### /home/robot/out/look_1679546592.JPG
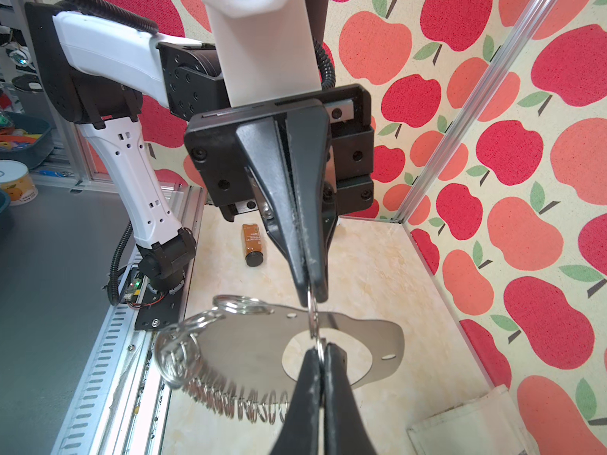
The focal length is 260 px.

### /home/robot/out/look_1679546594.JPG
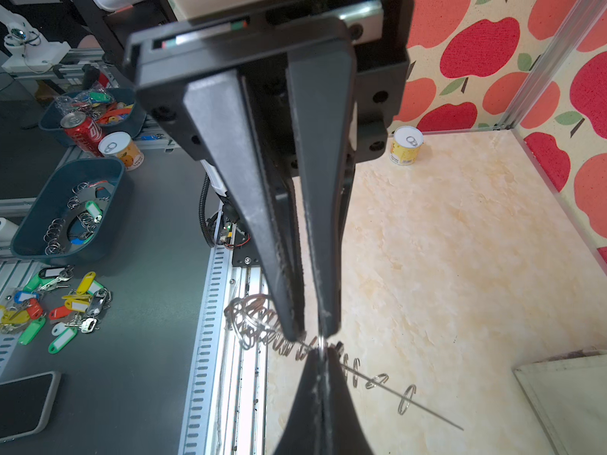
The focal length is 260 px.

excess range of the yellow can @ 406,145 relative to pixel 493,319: 15.1 cm.
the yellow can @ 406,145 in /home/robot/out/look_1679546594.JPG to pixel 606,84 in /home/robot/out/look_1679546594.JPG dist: 42.2 cm.
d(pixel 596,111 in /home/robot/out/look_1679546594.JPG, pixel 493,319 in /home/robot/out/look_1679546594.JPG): 50.3 cm.
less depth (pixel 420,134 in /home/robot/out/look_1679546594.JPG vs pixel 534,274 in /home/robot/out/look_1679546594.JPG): Pixel 534,274 in /home/robot/out/look_1679546594.JPG.
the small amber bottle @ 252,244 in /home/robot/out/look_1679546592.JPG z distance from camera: 66.4 cm.
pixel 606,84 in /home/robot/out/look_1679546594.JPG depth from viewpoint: 49.1 cm.
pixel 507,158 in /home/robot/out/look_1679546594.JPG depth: 65.6 cm.
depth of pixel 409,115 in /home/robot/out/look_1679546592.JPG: 73.3 cm.
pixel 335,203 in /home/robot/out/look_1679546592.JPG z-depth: 14.8 cm.
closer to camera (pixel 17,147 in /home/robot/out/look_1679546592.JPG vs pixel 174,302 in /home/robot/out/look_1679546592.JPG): Pixel 174,302 in /home/robot/out/look_1679546592.JPG.
